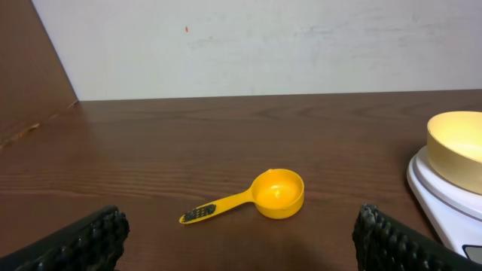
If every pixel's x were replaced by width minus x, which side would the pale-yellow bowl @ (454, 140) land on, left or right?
left

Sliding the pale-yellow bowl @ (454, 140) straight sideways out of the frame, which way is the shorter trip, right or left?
right

